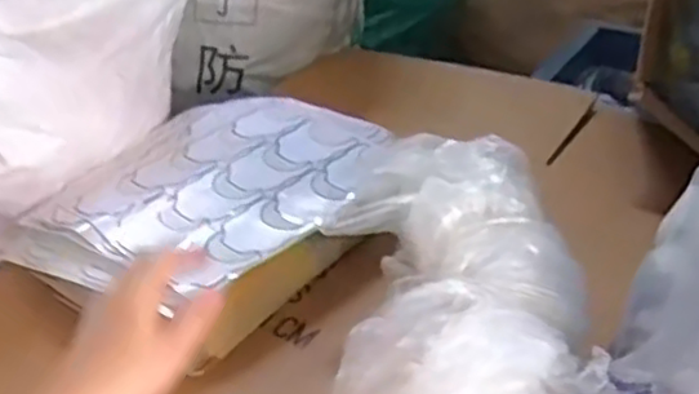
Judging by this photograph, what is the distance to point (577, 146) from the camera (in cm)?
89.8

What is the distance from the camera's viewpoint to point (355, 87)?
0.98m

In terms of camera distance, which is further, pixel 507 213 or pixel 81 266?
pixel 81 266

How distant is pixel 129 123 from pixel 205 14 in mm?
306

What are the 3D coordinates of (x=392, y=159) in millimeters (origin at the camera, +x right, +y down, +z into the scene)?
(29, -26, 593)

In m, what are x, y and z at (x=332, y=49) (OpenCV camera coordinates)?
(-0.028, -0.195, 1.085)

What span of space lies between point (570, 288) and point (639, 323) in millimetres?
45

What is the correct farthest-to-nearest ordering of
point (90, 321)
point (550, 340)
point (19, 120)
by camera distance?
point (19, 120)
point (550, 340)
point (90, 321)

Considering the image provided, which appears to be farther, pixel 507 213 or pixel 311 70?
pixel 311 70

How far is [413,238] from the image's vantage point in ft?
1.83

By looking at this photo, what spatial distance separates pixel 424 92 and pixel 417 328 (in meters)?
0.50

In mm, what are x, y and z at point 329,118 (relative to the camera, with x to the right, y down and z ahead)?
(-22, -76, 791)

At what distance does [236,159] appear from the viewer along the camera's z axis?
0.71 metres

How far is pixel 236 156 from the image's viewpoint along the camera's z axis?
716 mm

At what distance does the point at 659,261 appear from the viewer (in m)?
0.55

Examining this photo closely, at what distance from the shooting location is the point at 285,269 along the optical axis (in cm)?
63.1

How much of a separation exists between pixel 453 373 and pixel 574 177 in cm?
46.9

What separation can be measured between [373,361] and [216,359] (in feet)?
0.51

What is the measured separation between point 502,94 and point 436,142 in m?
0.37

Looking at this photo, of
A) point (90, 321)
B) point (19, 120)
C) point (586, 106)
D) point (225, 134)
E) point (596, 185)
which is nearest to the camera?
point (90, 321)

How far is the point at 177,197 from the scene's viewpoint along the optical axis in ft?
2.18

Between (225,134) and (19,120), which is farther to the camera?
(225,134)

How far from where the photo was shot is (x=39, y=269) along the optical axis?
0.61 meters
